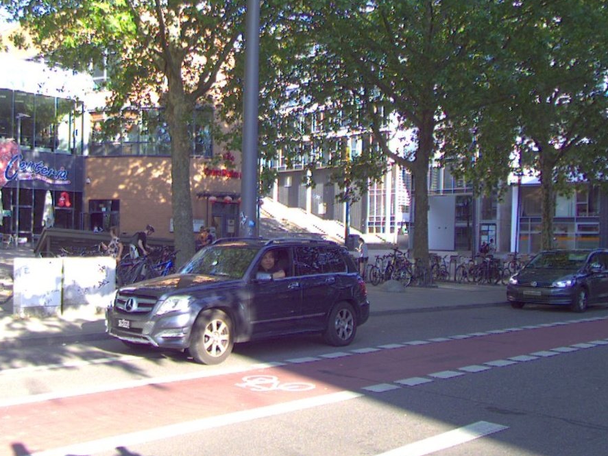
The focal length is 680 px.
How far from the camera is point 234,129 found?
59.9 ft

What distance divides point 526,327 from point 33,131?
119ft

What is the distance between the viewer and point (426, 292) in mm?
20649

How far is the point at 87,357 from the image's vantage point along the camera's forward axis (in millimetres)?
8545

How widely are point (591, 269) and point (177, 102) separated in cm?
1159

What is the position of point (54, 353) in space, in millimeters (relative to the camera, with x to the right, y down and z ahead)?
(-3369, 1638, 8779)

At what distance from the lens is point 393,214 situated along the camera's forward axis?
77656 millimetres

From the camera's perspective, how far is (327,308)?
10468mm

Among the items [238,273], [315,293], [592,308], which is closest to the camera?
[238,273]

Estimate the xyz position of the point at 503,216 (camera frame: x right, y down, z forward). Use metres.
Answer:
(18.15, -0.98, 67.98)

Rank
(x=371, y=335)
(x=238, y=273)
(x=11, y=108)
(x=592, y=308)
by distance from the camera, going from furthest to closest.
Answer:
1. (x=11, y=108)
2. (x=592, y=308)
3. (x=371, y=335)
4. (x=238, y=273)

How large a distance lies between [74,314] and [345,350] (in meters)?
4.95

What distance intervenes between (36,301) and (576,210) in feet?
187

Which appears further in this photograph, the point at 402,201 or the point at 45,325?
the point at 402,201

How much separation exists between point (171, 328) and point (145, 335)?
1.41ft

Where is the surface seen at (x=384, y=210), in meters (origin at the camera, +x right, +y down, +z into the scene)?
(8.23, -1.81, 75.43)

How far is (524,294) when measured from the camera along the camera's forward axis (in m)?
19.1

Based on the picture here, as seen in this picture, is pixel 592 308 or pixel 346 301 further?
pixel 592 308

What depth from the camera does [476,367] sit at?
29.9 ft

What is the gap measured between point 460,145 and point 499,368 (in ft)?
94.3

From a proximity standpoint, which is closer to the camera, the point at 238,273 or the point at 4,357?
the point at 4,357

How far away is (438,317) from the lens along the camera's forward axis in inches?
600

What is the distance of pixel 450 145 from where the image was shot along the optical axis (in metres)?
36.6
